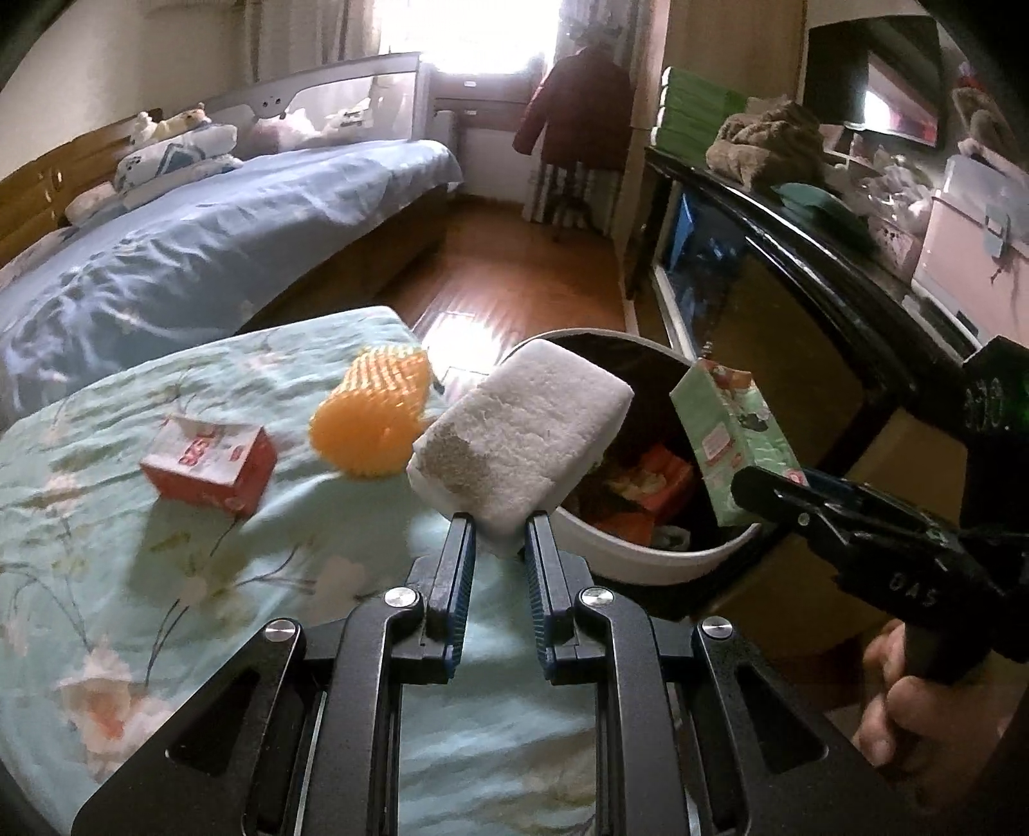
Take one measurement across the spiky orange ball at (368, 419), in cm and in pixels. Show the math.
Real span ≈ 8.7 cm
Edge pixels: (342, 473), (406, 344)
Span in pixels = √((406 - 342)² + (473 - 344)²) = 144 px
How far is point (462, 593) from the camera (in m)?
0.087
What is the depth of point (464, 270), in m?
1.595
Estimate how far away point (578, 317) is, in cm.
139.4
